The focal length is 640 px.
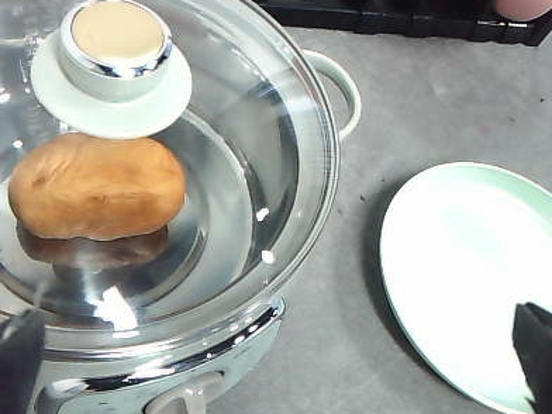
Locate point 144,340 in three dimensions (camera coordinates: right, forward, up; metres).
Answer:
(-0.055, 0.271, -0.055)

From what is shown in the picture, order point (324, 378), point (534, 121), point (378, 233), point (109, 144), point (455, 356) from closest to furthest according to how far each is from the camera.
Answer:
point (109, 144) → point (324, 378) → point (455, 356) → point (378, 233) → point (534, 121)

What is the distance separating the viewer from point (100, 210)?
0.348 metres

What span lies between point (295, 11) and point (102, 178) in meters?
0.308

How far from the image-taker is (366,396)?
428 mm

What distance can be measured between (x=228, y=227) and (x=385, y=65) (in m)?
0.270

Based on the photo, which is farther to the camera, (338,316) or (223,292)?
(338,316)

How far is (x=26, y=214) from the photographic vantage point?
13.67 inches

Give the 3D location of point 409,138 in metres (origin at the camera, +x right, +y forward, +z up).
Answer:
(0.118, 0.560, 0.060)

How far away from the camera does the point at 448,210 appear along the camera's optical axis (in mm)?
526

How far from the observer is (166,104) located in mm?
291

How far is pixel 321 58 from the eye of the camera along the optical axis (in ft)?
1.320

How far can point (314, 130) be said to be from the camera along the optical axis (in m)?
0.358

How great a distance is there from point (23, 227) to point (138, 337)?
0.480 ft

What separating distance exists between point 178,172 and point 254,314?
109mm

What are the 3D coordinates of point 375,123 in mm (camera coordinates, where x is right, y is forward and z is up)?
(88, 558, 74)

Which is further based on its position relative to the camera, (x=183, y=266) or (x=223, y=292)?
(x=183, y=266)

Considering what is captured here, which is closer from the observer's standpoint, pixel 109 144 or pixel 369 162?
pixel 109 144

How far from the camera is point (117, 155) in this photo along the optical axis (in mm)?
351

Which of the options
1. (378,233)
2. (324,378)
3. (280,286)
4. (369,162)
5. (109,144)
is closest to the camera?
(280,286)

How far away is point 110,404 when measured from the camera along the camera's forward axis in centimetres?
28.7

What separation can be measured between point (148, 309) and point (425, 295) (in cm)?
20.9

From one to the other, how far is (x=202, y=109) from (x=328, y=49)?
0.654ft
